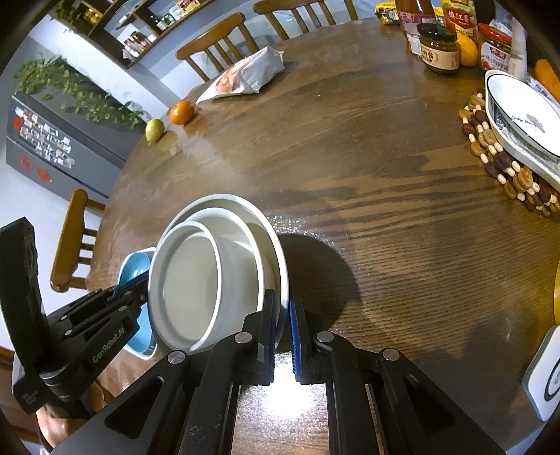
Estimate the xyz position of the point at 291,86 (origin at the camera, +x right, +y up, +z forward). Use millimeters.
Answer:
(21, 249, 287)

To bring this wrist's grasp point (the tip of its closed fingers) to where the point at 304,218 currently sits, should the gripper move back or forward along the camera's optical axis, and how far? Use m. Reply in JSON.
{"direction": "forward", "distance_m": 0.066}

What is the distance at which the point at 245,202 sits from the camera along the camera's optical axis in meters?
0.140

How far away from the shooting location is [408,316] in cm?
12.8

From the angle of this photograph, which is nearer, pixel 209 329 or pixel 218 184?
pixel 209 329

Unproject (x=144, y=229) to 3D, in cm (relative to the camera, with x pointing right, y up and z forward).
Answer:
(-24.5, 1.8, 34.0)

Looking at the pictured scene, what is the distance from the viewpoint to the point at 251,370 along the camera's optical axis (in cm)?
6.7

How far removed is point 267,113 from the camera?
282 mm

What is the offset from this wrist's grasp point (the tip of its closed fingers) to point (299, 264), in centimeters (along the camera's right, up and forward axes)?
(1.7, 1.6, 5.3)

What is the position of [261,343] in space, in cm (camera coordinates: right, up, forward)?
(-0.6, -4.0, 7.6)

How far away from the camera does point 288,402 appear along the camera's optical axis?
142 millimetres

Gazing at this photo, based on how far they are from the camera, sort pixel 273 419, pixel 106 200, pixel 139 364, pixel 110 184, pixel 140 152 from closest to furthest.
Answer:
pixel 273 419, pixel 139 364, pixel 140 152, pixel 110 184, pixel 106 200

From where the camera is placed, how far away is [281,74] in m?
0.318

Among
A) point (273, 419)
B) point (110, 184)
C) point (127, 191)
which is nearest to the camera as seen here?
point (273, 419)

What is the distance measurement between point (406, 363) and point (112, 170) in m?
1.588

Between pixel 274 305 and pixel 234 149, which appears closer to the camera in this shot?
pixel 274 305

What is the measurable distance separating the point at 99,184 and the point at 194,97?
4.085 feet

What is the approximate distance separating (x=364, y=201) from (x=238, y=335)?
0.488ft

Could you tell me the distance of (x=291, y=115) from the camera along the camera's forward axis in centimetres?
25.6

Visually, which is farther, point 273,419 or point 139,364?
point 139,364

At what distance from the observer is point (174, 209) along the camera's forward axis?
1.005ft

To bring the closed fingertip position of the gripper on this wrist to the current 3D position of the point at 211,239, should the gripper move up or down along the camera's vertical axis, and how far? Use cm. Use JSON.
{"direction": "up", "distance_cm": 3.6}

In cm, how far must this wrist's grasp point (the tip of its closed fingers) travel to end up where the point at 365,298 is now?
6.7

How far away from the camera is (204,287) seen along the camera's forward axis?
160 millimetres

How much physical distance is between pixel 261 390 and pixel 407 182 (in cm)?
22.3

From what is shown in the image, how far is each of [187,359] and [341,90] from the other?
1.053ft

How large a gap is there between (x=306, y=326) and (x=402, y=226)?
11.8 cm
